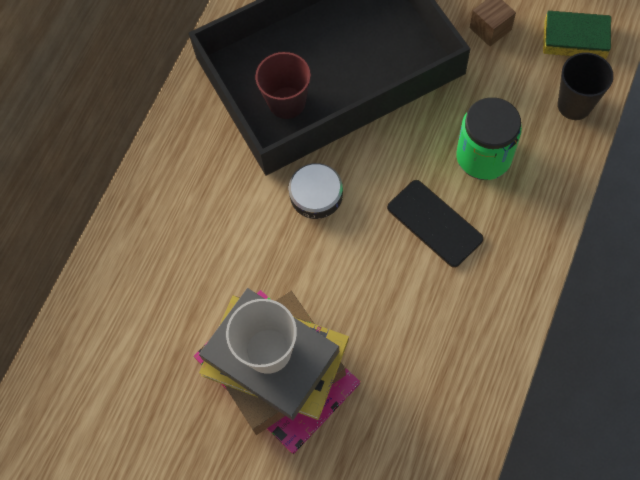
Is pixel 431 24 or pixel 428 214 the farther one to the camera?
pixel 431 24

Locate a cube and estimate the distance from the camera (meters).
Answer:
[492,20], 1.506 meters

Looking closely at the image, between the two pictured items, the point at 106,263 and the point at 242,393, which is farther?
the point at 106,263

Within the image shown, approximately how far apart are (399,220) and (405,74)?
0.879 feet

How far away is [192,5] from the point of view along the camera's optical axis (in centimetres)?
211.2

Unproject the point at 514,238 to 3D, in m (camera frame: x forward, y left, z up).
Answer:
(1.414, -0.302, 0.002)

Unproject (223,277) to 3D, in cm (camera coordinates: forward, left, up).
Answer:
(141.3, 15.0, -5.8)

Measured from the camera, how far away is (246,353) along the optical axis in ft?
4.07

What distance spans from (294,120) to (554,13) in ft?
1.55

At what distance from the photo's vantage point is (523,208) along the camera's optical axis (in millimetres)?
1433

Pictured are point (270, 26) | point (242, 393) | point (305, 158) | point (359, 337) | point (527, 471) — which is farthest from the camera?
point (527, 471)

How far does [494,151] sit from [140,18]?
88.5 cm

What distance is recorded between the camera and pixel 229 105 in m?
1.46

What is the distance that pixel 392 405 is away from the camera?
4.352 ft

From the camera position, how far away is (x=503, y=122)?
1.36m

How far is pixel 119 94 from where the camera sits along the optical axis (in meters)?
1.92

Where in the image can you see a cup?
(583, 80)

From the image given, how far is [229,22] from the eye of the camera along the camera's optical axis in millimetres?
1515

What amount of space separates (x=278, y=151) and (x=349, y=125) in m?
0.13
